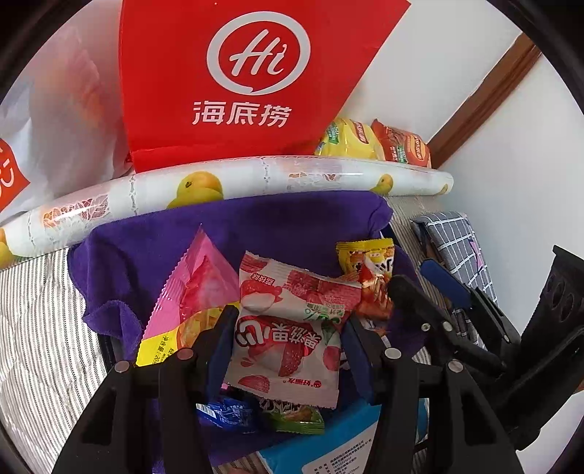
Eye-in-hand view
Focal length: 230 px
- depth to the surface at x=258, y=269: 0.114 m.
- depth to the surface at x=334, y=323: 0.104 m.
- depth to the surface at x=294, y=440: 0.119 m.
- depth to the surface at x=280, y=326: 0.103 m.
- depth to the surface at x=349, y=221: 0.270 m.
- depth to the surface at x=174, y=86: 0.126 m.
